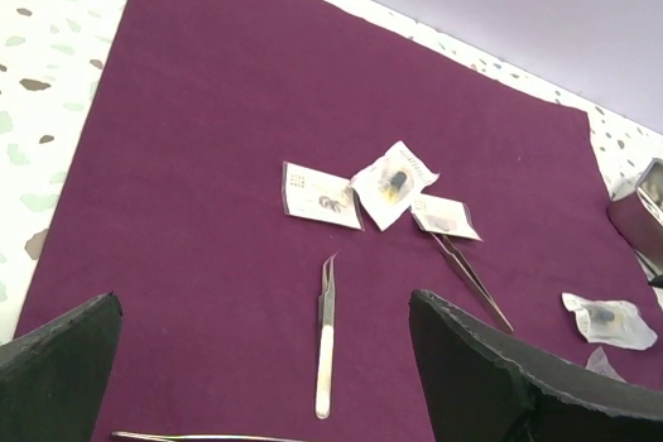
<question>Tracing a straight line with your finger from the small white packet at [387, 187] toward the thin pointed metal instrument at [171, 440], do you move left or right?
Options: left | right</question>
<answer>left</answer>
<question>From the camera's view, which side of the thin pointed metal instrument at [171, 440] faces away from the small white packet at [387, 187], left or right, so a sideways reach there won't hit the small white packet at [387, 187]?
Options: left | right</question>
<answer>left</answer>
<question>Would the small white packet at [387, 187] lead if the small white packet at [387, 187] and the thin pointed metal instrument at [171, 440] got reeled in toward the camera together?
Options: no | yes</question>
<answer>no</answer>
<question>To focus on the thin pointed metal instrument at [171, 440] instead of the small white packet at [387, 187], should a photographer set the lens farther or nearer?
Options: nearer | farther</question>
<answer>nearer</answer>
